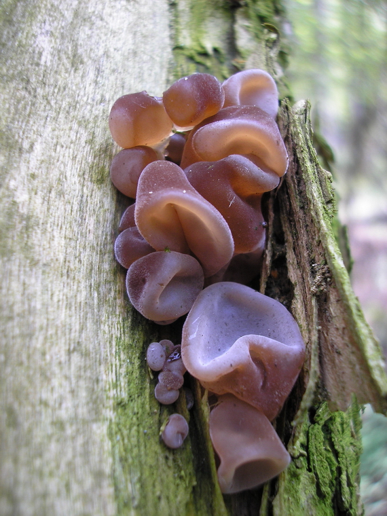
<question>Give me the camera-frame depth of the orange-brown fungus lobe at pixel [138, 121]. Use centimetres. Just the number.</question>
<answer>15.0</answer>
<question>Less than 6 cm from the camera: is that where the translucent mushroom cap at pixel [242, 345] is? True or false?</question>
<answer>False.</answer>
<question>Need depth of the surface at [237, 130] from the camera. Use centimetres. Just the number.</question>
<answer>14.0</answer>
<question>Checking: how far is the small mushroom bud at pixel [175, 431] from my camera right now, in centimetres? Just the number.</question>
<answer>12.1</answer>
